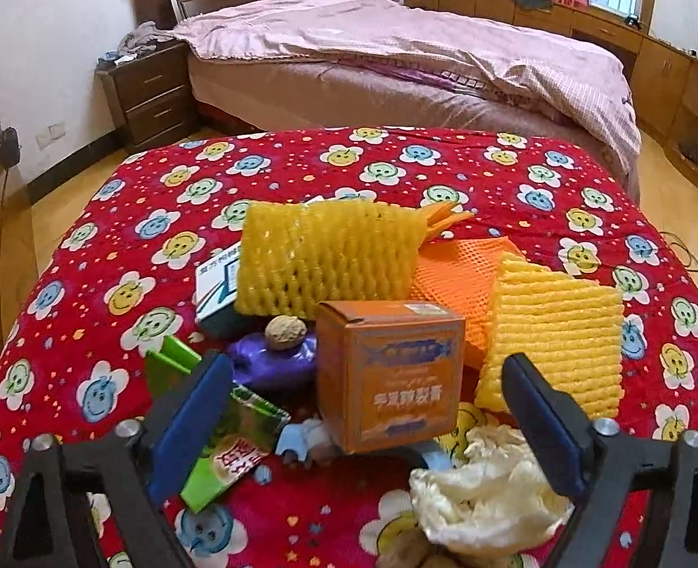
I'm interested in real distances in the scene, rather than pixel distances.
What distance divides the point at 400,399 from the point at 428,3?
363.7 centimetres

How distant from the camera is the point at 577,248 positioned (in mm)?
220

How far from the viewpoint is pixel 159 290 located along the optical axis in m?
0.206

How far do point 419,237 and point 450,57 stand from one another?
0.846 metres

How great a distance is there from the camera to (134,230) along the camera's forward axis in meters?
0.248

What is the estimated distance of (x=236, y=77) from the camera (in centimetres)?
119.3

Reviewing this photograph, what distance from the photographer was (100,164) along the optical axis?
1495mm

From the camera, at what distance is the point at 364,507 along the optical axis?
0.407 feet

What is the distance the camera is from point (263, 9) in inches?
58.54

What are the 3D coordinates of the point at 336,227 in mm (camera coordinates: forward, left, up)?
(150, 5, 24)

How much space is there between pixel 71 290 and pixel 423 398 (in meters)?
0.254

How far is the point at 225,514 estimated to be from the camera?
0.122m

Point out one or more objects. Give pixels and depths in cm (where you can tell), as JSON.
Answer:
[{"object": "orange net", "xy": [459, 273]}, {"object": "red flowered cloth", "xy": [544, 176], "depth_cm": 28.7}, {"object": "walnut", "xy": [285, 331], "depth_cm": 14.4}, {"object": "orange carton", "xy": [390, 376], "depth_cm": 11.0}, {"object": "green wrapper", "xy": [225, 456], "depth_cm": 13.7}]

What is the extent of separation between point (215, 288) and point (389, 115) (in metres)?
0.844

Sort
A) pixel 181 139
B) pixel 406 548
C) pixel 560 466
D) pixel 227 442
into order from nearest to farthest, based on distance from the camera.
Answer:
pixel 560 466 → pixel 406 548 → pixel 227 442 → pixel 181 139

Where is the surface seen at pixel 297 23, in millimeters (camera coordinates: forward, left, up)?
(1286, 257, 1190)

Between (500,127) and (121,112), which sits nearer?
(500,127)

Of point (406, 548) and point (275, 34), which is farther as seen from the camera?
point (275, 34)
